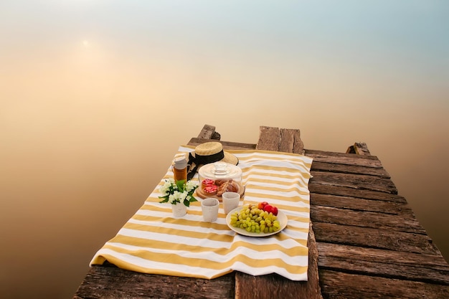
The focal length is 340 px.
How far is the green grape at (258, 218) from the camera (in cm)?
155.8
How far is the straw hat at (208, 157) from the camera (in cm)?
228.1
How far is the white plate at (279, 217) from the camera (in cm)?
158.3
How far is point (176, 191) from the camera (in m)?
1.66
